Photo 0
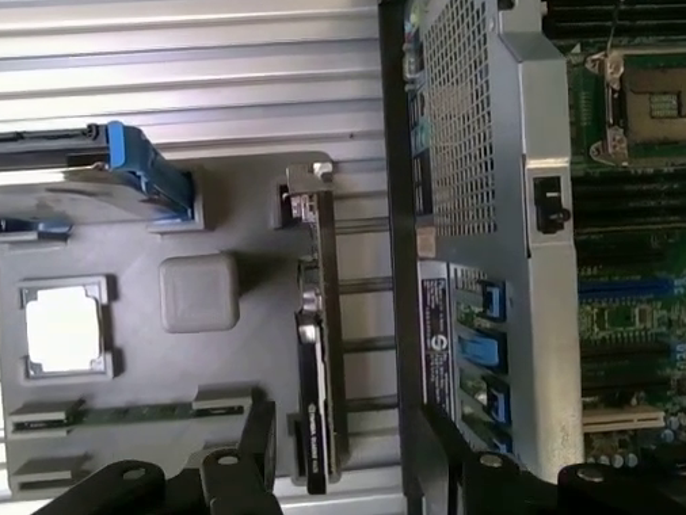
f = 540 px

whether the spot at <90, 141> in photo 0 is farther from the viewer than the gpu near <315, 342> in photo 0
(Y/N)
N
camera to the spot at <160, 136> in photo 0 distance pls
Roughly 13.2 inches.
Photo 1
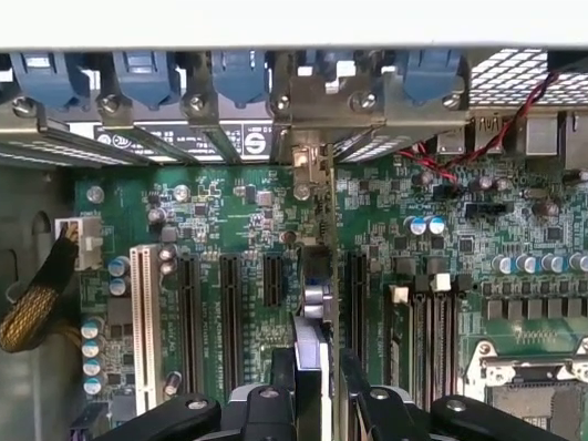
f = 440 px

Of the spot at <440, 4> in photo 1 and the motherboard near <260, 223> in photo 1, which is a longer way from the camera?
That would be the motherboard near <260, 223> in photo 1.
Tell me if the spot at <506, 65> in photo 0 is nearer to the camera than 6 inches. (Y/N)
N
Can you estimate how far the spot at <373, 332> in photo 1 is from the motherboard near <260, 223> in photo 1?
It's about 3.1 inches.
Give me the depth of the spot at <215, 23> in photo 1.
Depth: 2.4 inches.
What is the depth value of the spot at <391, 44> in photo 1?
Close to 2.5 inches.
